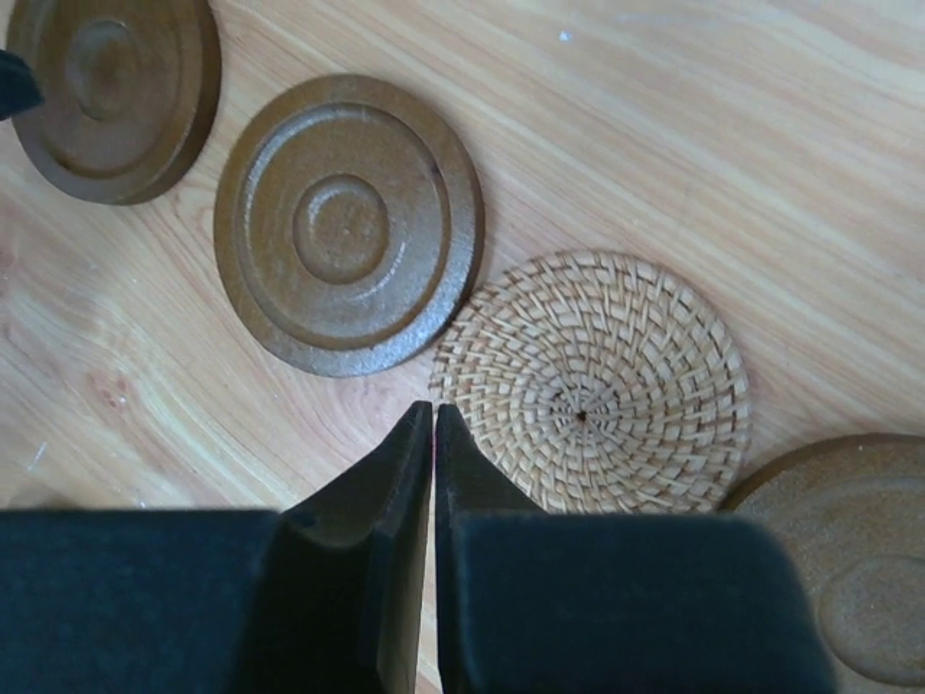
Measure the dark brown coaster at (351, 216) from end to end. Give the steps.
True size ≈ 10.9 cm
Opposite edges: (268, 350), (422, 104)
Size in the image = √((422 - 268)² + (350 - 104)²) = 290 px
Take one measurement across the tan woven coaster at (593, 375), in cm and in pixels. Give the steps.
True size ≈ 10.5 cm
Opposite edges: (431, 381), (746, 381)
Size in the image = 746 - 431 = 315 px
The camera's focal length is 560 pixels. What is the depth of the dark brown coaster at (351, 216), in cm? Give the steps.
Distance = focal length · true size / size in the image = 560 · 10.9 / 290 = 21.0 cm
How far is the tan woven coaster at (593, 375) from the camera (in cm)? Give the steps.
Distance = focal length · true size / size in the image = 560 · 10.5 / 315 = 18.7 cm
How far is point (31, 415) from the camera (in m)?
0.282
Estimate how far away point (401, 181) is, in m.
0.198
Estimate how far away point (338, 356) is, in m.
0.212
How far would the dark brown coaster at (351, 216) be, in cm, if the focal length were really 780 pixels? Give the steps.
Distance = focal length · true size / size in the image = 780 · 10.9 / 290 = 29.3 cm
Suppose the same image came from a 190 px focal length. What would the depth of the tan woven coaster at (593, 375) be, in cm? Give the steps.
Distance = focal length · true size / size in the image = 190 · 10.5 / 315 = 6.3 cm
